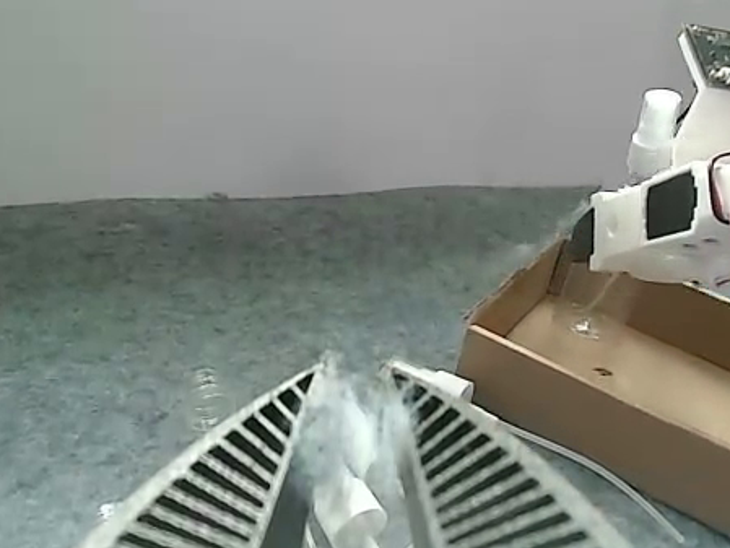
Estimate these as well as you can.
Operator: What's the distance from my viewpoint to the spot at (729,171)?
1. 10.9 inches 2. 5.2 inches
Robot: 1.
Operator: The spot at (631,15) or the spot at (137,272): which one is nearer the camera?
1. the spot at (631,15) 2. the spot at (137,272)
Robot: 2.
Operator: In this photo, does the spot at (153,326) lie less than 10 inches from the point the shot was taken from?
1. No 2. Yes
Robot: 1.
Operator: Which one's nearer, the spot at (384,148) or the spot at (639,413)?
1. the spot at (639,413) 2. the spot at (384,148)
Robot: 1.
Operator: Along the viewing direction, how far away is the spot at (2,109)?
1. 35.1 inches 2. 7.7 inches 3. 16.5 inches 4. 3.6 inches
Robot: 3.
